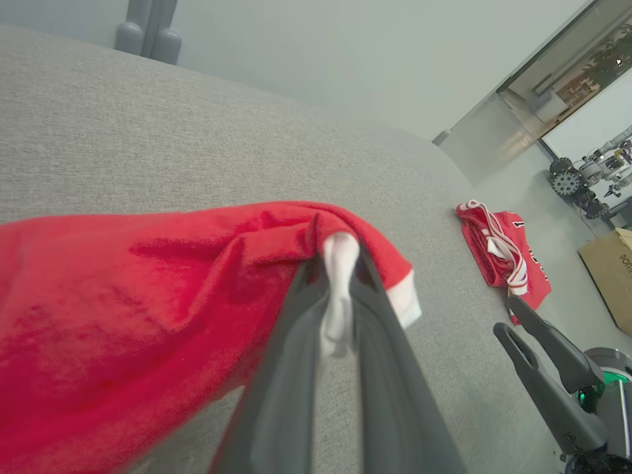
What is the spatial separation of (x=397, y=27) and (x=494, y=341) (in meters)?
0.694

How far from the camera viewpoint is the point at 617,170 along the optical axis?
2527 mm

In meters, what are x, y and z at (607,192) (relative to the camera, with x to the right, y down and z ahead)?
(2.598, -0.393, 2.670)

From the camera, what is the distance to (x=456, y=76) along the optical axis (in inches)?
35.79

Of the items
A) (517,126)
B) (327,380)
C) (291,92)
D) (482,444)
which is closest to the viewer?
(327,380)

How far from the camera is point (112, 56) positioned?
0.277m

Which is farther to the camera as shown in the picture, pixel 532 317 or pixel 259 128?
pixel 259 128

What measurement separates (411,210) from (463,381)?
0.645ft

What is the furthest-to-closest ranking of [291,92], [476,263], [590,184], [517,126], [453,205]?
[517,126], [590,184], [291,92], [453,205], [476,263]

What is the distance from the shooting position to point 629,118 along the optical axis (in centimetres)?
267.8

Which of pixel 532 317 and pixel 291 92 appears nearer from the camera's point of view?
pixel 532 317

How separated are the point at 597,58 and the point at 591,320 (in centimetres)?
337.0

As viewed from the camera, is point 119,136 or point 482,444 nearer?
point 119,136

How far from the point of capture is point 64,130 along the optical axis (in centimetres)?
20.9

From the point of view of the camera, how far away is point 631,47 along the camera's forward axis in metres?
2.951

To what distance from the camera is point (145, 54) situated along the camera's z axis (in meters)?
0.581

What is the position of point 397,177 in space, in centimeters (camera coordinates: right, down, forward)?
(11.0, -8.1, 42.6)

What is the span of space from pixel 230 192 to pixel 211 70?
53.1cm

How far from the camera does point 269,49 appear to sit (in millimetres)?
658

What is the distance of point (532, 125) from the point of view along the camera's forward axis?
362.3 centimetres

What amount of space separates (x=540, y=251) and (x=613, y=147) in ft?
5.707

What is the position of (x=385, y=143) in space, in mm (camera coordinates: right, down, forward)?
(106, -142, 478)

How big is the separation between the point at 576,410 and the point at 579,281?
2.139m
